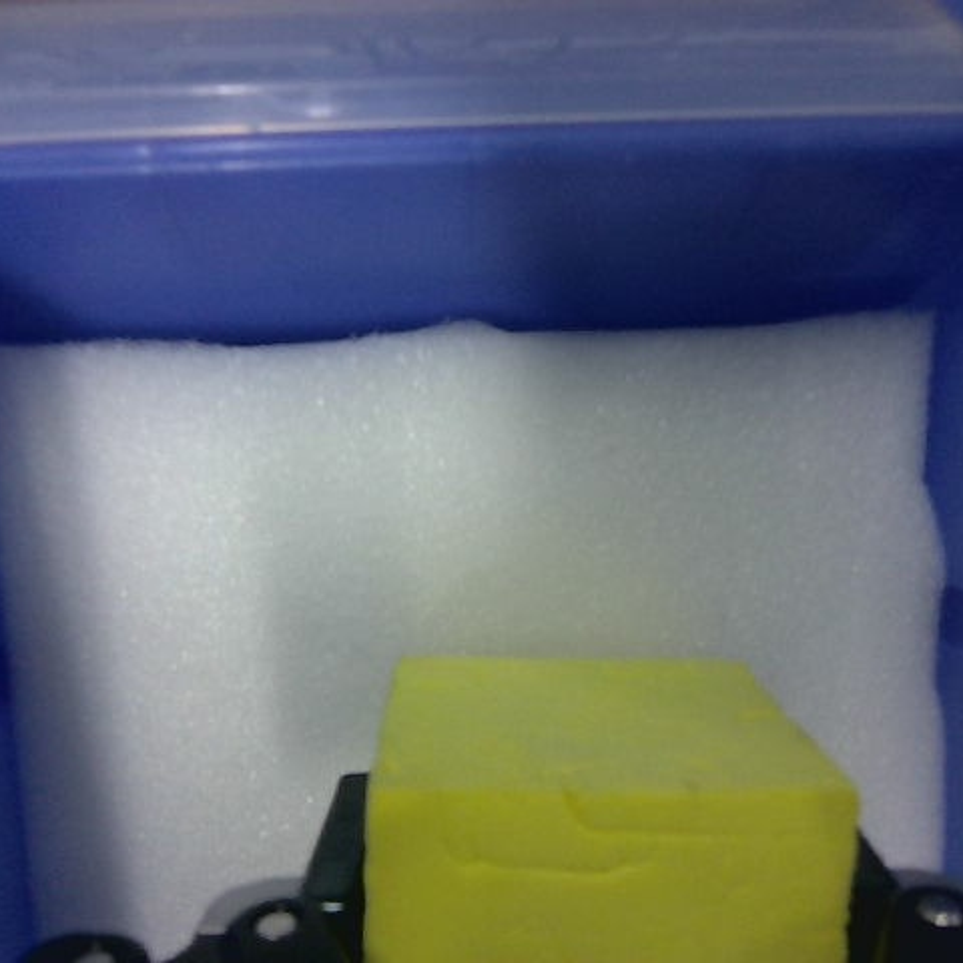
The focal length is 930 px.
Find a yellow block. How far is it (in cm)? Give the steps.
Location: (570, 811)
Edges: (368, 810), (855, 810)
Size in the image = 855 - 368 = 487 px
True size ≈ 6.0 cm
Distance from the camera = focal length × true size / size in the image = 930 × 6.0 / 487 = 11.5 cm
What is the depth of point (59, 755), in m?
0.17
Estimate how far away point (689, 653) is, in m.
0.17
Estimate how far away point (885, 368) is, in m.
0.17
